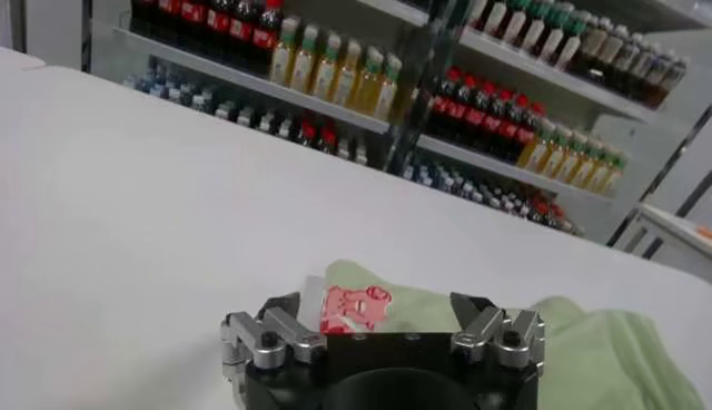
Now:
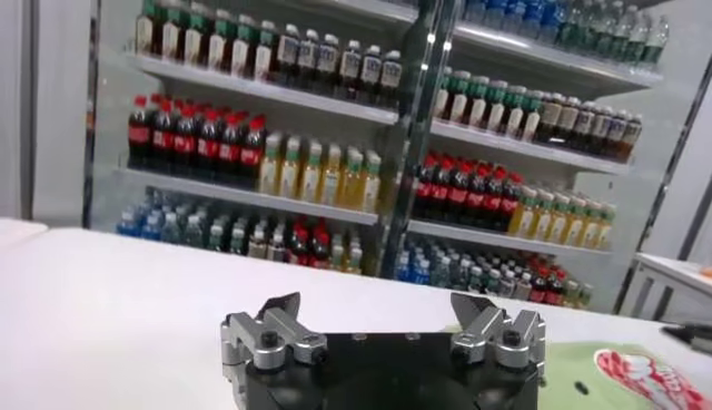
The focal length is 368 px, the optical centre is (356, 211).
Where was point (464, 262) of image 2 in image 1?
[466, 186]
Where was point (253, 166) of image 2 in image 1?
[265, 50]
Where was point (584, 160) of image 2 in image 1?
[613, 100]
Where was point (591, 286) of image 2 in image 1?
[584, 230]
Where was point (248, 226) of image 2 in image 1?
[254, 116]
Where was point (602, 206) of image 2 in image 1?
[617, 152]
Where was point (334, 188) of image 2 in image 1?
[348, 88]
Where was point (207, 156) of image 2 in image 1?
[217, 30]
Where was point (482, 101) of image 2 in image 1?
[522, 15]
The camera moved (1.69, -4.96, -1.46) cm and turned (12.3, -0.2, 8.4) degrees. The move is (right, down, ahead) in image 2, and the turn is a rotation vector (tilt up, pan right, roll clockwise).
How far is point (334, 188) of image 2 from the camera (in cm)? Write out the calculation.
In image 1: (348, 88)
Lens distortion: small
Corrected for the turn = (348, 88) rotated by (-12.3, 0.2, -8.4) degrees = (338, 173)
Shift in y = 173 − 188 = -15 px
Pixels from centre = 173 − 211 = -38 px
Depth = (focal length × move down − pixels from centre × move ahead) / shift = (368 × (-4.96) − (-38) × (-1.46)) / (-15) = (-1825.28 − 55.48) / (-15) = -1880.76 / (-15) = 125.4 cm
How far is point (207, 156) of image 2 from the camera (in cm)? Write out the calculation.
In image 1: (217, 30)
Lens distortion: small
Corrected for the turn = (217, 30) rotated by (-12.3, 0.2, -8.4) degrees = (211, 140)
Shift in y = 140 − 156 = -16 px
Pixels from centre = 140 − 211 = -71 px
Depth = (focal length × move down − pixels from centre × move ahead) / shift = (368 × (-4.96) − (-71) × (-1.46)) / (-16) = (-1825.28 − 103.66) / (-16) = -1928.94 / (-16) = 120.6 cm
